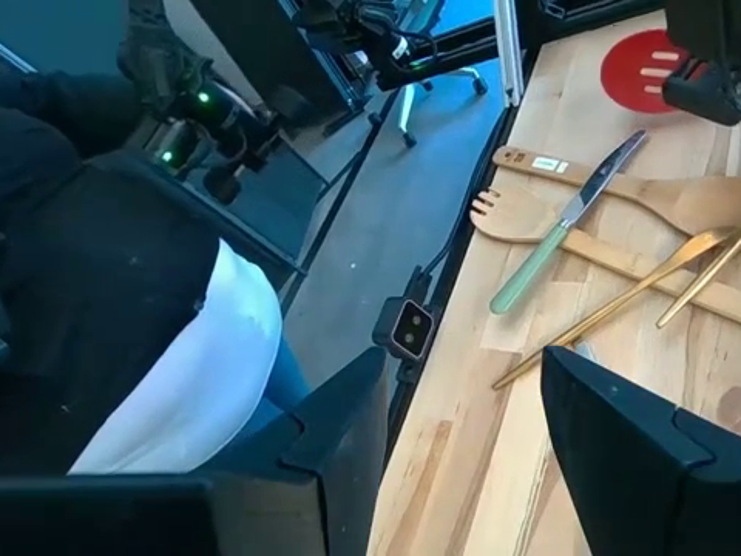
Along where the gripper points, the separation between its tips and the smooth oval wooden spoon at (738, 209) is 0.271 m.
The distance from the fingertips to the small knife at (533, 266) is 0.341 m.
In the left-right direction, the smooth oval wooden spoon at (738, 209) is displaced from the claw by 0.226 m right.
The side offset from the fingertips to the wooden fork at (500, 209) works out to 0.069 m right.
The z-distance from the camera to the wooden fork at (500, 209) is 0.516 m.
